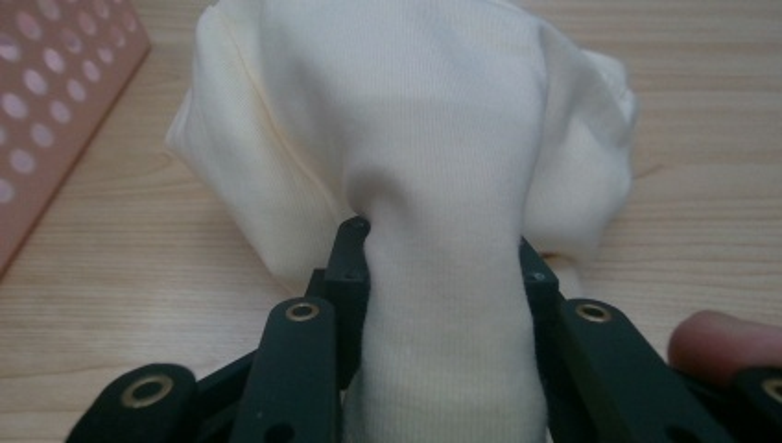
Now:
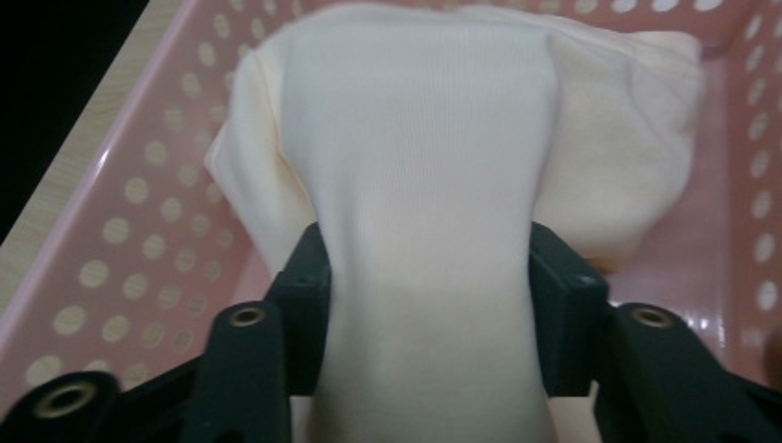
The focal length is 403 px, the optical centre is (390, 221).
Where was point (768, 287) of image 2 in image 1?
[30, 157]
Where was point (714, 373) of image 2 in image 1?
on the gripper
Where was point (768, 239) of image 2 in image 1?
[47, 129]
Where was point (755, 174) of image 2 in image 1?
[82, 100]
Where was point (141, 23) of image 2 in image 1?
out of view
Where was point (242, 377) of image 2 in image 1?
on the gripper
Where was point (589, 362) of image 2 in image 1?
on the gripper
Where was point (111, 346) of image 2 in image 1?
out of view
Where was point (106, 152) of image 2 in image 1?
out of view
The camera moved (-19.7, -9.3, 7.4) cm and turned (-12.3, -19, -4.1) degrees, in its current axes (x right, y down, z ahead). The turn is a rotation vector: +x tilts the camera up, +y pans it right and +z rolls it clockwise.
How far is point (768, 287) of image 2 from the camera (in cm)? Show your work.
Match in image 1: (30, 157)
Lens distortion: small
With the camera's turn undone = (30, 157) rotated by (12.3, 19, 4.1) degrees = (215, 67)
Shift in x = 215 - 768 = -553 px
Pixels from centre = 215 - 390 = -175 px
Depth = (focal length * move right - pixels from centre * move ahead) / shift = (403 * (-19.7) - (-175) * 7.4) / (-553) = (-7939.1 - (-1295)) / (-553) = -6644.1 / (-553) = 12.0 cm
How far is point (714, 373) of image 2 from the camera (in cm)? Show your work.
Match in image 1: it moves with the camera, so can't triangulate
Depth ~ 5.3 cm
